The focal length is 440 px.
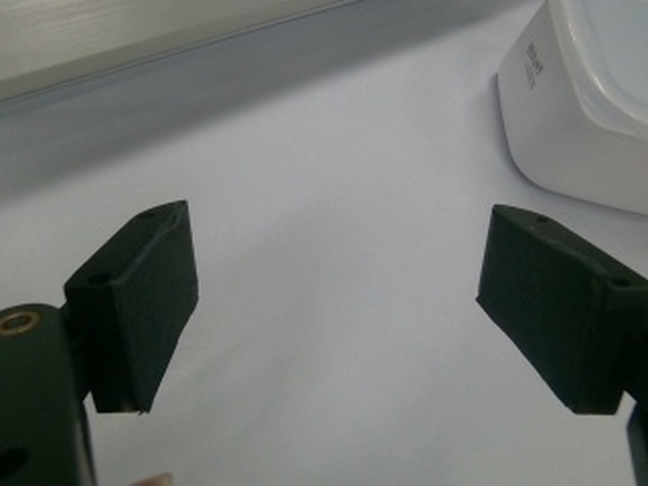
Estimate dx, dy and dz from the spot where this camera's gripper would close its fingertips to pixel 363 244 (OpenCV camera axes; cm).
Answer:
(1.6, 0.5, 9.0)

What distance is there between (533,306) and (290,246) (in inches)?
4.40

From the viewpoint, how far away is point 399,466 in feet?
0.521

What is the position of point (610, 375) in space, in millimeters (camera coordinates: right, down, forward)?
(51, 24, 80)

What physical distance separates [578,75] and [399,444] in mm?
171

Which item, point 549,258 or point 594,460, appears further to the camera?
point 594,460

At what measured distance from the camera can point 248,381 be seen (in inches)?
6.19

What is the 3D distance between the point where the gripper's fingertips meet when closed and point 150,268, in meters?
0.044

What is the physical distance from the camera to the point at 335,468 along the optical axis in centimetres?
15.2

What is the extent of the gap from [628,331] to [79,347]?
93mm

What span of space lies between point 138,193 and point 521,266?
147mm

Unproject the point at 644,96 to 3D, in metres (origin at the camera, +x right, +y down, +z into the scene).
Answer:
(0.140, -0.064, 0.196)

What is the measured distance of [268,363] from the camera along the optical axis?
162mm

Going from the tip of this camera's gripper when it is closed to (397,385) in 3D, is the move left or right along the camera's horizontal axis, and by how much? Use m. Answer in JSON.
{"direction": "right", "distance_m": 0.028}

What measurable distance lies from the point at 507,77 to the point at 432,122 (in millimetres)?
58

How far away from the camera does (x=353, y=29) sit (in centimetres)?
26.5

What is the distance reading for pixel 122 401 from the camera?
7.6cm

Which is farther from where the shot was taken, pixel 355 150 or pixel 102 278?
pixel 355 150

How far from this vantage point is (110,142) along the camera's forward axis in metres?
0.185

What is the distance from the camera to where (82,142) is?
0.181 meters

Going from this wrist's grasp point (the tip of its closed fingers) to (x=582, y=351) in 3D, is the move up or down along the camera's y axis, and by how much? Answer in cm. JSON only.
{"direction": "down", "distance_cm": 2.4}

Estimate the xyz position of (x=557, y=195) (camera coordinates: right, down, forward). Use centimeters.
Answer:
(13.2, -2.7, 25.2)

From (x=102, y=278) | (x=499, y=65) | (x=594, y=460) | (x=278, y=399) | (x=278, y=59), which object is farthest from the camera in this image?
(x=499, y=65)

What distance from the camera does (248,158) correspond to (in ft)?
0.660

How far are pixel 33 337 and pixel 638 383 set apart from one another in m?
0.099

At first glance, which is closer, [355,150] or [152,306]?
[152,306]

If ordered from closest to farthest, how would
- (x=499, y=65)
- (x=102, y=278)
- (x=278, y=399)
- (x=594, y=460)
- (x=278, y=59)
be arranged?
1. (x=102, y=278)
2. (x=278, y=399)
3. (x=594, y=460)
4. (x=278, y=59)
5. (x=499, y=65)
